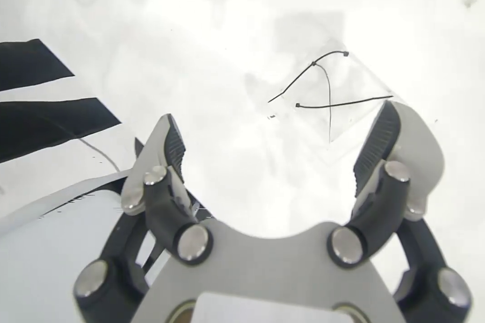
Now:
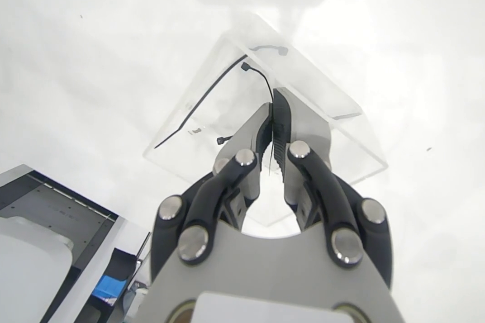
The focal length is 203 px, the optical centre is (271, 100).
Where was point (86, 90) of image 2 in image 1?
[213, 90]
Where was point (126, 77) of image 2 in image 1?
[238, 80]
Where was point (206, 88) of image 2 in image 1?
[284, 84]
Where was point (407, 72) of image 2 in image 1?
[405, 66]
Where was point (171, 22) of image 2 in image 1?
[271, 48]
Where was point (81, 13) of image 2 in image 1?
[226, 47]
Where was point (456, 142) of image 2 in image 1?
[454, 114]
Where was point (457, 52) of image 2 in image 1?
[432, 52]
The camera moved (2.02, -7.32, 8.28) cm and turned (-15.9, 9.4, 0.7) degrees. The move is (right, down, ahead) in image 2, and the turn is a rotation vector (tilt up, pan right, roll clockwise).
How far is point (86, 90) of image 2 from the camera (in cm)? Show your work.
Same point in image 1: (213, 90)
Lens distortion: small
Without the rotation = (213, 90) rotated by (15.9, -9.4, -0.7) degrees = (170, 29)
Shift in x = 170 - 86 = 84 px
Pixels from centre = 170 - 271 = -101 px
Depth = (focal length * move right - pixels from centre * move ahead) / shift = (203 * 2.02 - (-101) * 8.28) / 84 = (410.06 - (-836.28)) / 84 = 1246.34 / 84 = 14.8 cm
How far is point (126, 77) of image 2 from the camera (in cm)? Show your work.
Same point in image 1: (238, 80)
Lens distortion: small
Without the rotation = (238, 80) rotated by (15.9, -9.4, -0.7) degrees = (198, 18)
Shift in x = 198 - 126 = 72 px
Pixels from centre = 198 - 271 = -73 px
Depth = (focal length * move right - pixels from centre * move ahead) / shift = (203 * 2.02 - (-73) * 8.28) / 72 = (410.06 - (-604.44)) / 72 = 1014.5 / 72 = 14.1 cm
